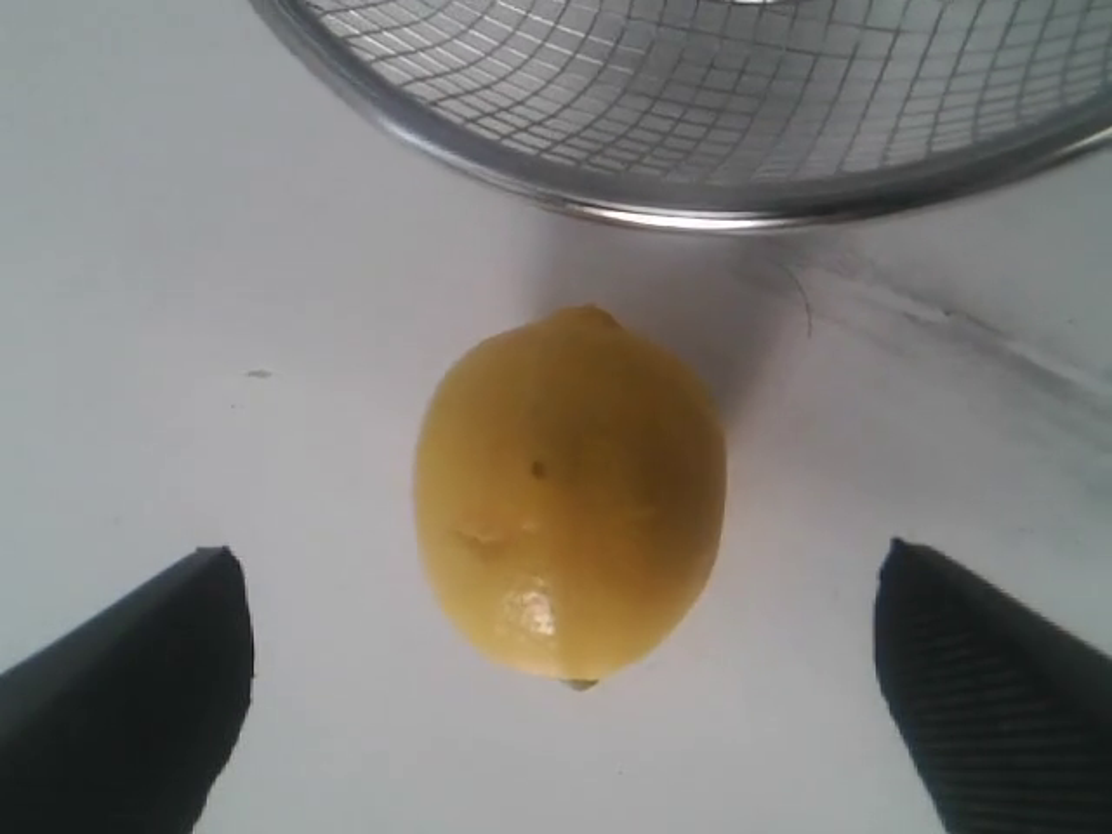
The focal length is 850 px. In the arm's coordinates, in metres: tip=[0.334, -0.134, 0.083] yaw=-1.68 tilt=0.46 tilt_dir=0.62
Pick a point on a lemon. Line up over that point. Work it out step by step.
Lemon: at (570, 490)
Going straight down, the gripper lands at: (595, 578)
Offset right in the picture ≈ -0.004 m
Offset up in the picture ≈ 0.015 m
Picture right, in the arm's axes = (cos(yaw), sin(yaw)) = (cos(-1.68), sin(-1.68)) = (-0.109, -0.994)
Picture up, in the arm's axes = (-sin(yaw), cos(yaw)) = (0.994, -0.109)
Move = offset right × picture right + offset up × picture up = -0.004 × (-0.109, -0.994) + 0.015 × (0.994, -0.109) = (0.015, 0.002) m
New position = tip + move = (0.334, -0.134) + (0.015, 0.002) = (0.349, -0.132) m
Length of the move = √(0.015² + 0.002²) = 0.015 m
Lined up already (within 0.02 m)? 0.015 < 0.02, so yes
